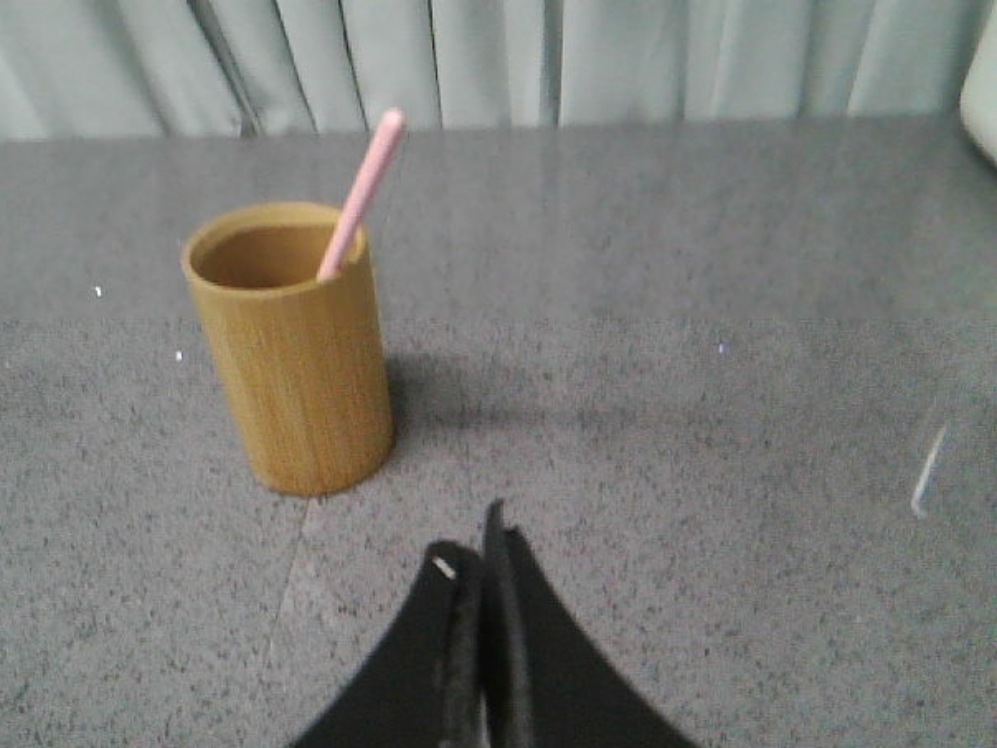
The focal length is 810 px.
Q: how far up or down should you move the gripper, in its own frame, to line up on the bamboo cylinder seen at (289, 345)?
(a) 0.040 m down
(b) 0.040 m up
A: (a) 0.040 m down
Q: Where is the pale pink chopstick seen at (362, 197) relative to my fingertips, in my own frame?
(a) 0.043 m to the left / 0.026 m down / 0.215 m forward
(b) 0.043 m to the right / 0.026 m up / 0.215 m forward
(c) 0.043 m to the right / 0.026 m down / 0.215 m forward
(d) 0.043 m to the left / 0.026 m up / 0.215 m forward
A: (d) 0.043 m to the left / 0.026 m up / 0.215 m forward
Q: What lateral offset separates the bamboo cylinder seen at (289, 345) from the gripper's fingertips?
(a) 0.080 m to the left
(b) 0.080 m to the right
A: (a) 0.080 m to the left
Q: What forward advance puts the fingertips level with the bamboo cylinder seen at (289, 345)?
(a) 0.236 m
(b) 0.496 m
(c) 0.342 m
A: (a) 0.236 m
